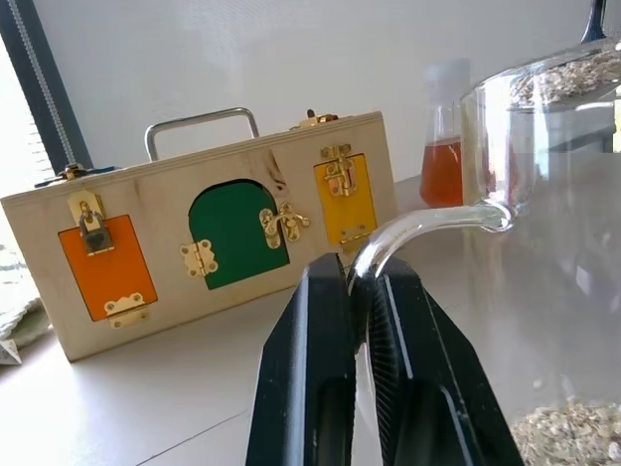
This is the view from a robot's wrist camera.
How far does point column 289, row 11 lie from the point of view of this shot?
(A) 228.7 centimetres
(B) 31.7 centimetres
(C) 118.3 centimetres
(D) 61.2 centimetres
D
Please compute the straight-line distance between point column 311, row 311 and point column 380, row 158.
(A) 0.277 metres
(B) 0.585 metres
A
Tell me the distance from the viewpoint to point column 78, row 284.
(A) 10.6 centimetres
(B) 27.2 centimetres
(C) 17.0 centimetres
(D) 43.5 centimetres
B
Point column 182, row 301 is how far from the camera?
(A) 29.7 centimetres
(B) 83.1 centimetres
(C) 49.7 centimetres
A
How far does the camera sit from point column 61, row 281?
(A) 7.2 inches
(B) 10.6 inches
B
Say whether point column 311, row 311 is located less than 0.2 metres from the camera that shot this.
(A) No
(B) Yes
B
